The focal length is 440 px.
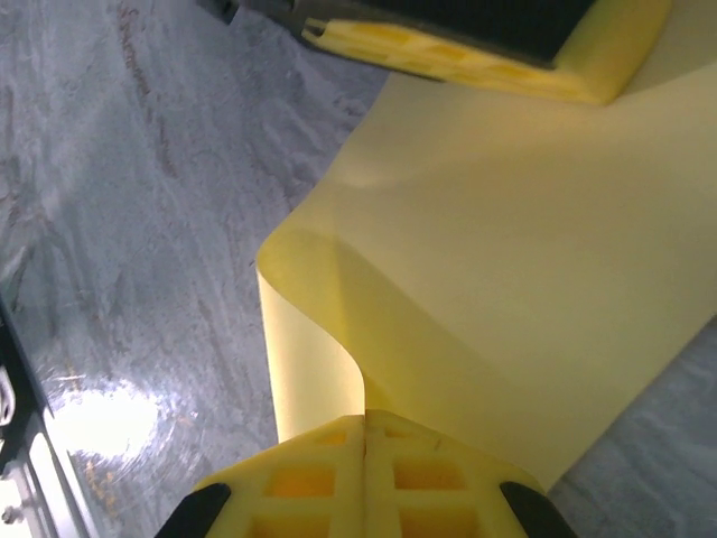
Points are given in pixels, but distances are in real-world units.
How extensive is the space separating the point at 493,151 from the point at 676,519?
3.33 inches

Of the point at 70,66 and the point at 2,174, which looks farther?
the point at 2,174

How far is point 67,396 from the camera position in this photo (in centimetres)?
24.5

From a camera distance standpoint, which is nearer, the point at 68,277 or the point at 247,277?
the point at 247,277

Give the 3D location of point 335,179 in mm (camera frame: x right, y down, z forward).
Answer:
(-8, -28, 137)

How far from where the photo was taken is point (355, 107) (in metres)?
0.135

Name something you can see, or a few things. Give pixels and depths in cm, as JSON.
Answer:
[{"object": "sheet", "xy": [503, 269], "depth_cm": 10.4}]

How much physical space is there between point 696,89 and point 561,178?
2.8cm

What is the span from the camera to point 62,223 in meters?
0.266

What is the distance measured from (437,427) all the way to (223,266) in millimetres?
101

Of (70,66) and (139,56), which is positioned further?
(70,66)

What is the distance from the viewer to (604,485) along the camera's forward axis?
8.9 centimetres

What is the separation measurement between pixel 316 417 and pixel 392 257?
55 mm

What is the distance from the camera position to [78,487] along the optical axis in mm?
229

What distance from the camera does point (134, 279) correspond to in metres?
0.208

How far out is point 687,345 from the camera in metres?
0.083

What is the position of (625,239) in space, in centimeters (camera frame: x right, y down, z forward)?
(5.5, -0.6, 9.0)

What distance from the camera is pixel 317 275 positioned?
14.0 centimetres
